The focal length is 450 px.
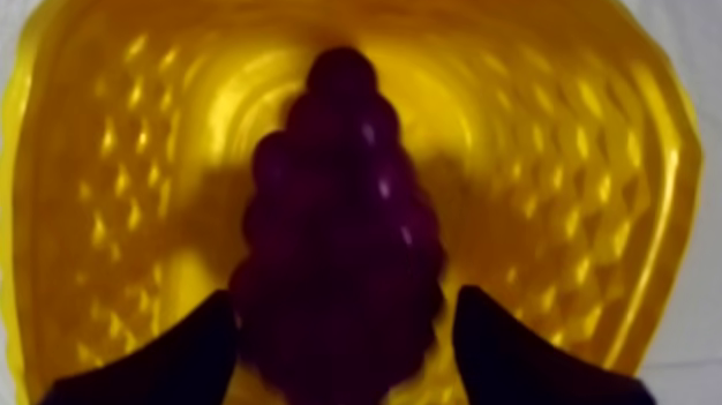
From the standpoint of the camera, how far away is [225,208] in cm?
18.9

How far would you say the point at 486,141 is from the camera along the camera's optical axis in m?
0.19

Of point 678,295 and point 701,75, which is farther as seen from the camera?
point 678,295

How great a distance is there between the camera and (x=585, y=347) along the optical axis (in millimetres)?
149

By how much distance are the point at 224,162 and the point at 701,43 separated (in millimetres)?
283

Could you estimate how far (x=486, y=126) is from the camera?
0.625 feet

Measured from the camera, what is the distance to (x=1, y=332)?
195mm

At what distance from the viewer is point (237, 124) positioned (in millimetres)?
185

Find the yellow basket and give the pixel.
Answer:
(564, 158)

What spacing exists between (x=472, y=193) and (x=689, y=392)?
289mm

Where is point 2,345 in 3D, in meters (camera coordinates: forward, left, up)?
(0.197, 0.216, -0.086)

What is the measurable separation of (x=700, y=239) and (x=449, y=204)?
0.632 feet

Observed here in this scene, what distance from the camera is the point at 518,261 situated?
186 millimetres

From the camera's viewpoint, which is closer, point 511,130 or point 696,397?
point 511,130

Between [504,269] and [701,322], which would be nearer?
[504,269]

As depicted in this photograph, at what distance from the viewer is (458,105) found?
0.19 meters

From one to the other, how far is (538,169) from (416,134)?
0.183 ft

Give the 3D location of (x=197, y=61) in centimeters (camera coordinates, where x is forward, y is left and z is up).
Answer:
(17.2, 6.8, 5.9)
